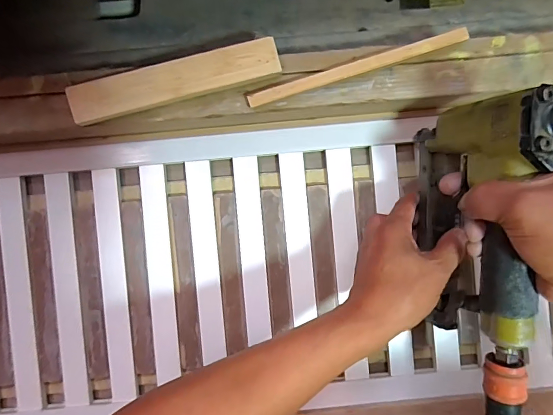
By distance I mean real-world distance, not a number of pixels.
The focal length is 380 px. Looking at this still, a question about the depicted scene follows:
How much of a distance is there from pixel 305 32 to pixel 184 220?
0.704 ft

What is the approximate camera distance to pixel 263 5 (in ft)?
1.18

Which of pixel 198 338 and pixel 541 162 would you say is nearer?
pixel 541 162

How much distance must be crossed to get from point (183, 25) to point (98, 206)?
193 millimetres

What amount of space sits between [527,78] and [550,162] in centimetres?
13.6

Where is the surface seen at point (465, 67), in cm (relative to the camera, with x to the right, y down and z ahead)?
(16.3, -12.1, 32.7)

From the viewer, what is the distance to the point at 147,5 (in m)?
0.35

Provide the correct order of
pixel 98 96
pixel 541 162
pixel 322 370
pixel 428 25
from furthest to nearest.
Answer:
pixel 428 25, pixel 98 96, pixel 322 370, pixel 541 162

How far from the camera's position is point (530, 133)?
22.8 cm

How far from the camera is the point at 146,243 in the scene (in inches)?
14.90

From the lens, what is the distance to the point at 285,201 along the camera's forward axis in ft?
1.25

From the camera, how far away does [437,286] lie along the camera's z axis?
0.941 ft

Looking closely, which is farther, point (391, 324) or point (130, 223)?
point (130, 223)

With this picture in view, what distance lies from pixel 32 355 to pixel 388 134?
0.42 metres

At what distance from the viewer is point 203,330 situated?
37.8 cm

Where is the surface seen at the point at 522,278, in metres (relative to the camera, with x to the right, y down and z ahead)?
(0.165, 0.048, 0.254)

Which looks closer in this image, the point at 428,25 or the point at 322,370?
the point at 322,370

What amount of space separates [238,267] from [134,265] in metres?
0.10

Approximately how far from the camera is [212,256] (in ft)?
1.24

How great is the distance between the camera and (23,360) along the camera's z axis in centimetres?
37.5

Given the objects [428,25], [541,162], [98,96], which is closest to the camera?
[541,162]

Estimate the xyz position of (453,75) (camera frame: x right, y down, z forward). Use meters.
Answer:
(0.153, -0.113, 0.326)

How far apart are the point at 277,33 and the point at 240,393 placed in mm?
304
